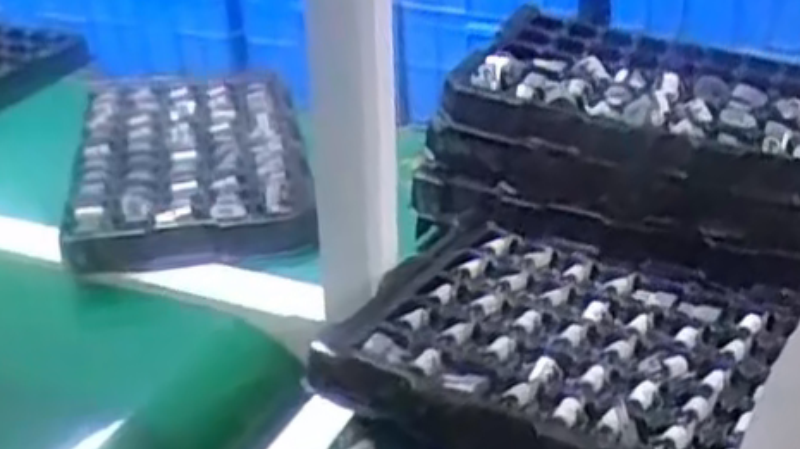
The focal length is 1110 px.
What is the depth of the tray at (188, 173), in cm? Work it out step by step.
Edges: (64, 207), (316, 207)
Real size ~ 23.6 cm
Size in pixels = 316 - 64 = 252 px
Distance from the camera = focal length * real size / size in pixels = 1110 * 23.6 / 252 = 104.0 cm
